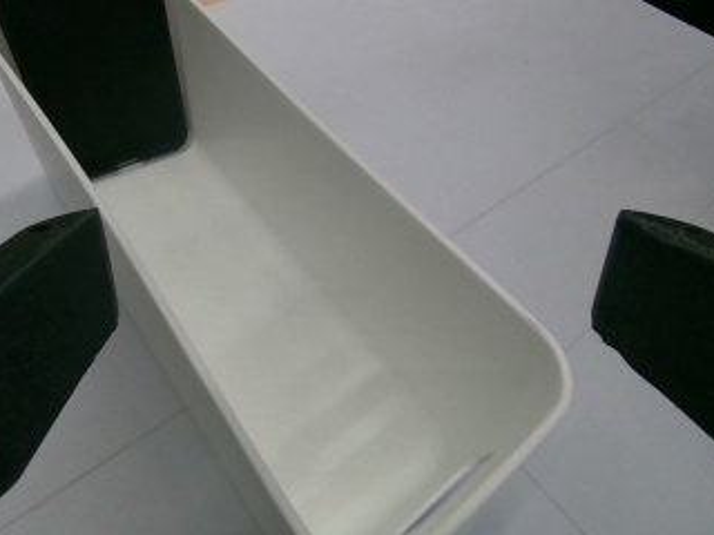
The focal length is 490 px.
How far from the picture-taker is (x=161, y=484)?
19.2 centimetres

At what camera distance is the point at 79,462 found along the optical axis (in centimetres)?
19.0

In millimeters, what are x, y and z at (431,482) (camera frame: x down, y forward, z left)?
(94, 213, -32)

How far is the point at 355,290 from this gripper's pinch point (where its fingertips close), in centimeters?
12.8

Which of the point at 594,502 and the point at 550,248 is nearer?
the point at 594,502

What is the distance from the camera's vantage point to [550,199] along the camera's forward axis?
0.345 meters

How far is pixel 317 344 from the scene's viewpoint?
241mm

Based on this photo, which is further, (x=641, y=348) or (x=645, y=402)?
(x=645, y=402)

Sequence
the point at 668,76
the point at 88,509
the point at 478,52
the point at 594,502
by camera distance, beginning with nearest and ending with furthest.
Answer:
the point at 88,509 → the point at 594,502 → the point at 478,52 → the point at 668,76

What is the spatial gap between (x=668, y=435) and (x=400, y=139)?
0.239 meters

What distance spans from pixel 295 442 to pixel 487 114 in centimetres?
29.8

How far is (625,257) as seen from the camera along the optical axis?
0.085 metres

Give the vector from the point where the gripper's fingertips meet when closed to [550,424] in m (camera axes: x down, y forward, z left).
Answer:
(0.048, 0.030, -0.056)

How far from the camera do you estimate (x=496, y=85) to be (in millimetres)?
420

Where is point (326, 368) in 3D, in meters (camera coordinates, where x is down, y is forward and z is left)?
(0.049, 0.234, 0.015)

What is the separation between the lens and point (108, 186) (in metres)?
0.274

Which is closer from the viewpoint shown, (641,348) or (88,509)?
(641,348)

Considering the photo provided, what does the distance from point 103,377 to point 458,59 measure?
383 mm

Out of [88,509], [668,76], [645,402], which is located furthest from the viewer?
[668,76]

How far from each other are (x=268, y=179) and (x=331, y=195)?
0.169 feet

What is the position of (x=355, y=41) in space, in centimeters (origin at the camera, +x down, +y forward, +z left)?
(-19.8, 42.3, 0.2)

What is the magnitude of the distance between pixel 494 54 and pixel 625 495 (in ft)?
1.223

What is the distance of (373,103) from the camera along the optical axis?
1.222ft

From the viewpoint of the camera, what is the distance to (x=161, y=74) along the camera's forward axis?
266 mm

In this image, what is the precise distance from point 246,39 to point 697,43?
18.88 inches

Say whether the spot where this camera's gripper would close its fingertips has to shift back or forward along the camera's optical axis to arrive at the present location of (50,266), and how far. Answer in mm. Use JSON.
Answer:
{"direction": "back", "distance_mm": 39}

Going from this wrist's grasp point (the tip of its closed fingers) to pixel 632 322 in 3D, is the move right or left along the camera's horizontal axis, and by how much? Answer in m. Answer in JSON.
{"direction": "right", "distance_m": 0.050}
